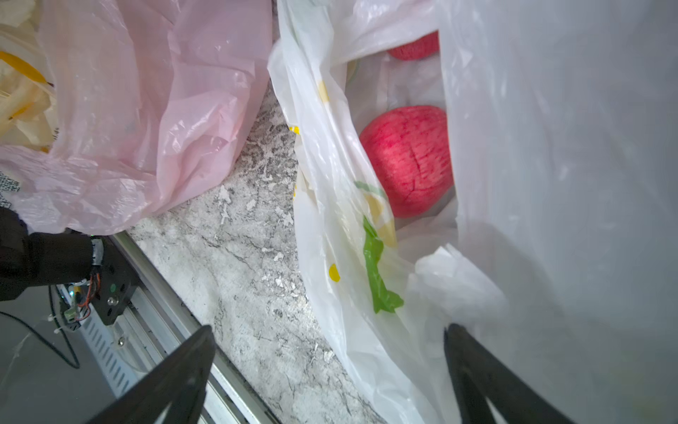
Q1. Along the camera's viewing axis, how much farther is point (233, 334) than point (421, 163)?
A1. 10.4 cm

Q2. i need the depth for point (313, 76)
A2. 13.7 cm

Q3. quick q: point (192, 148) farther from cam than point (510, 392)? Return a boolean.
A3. true

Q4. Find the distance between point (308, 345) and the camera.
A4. 22.6 cm

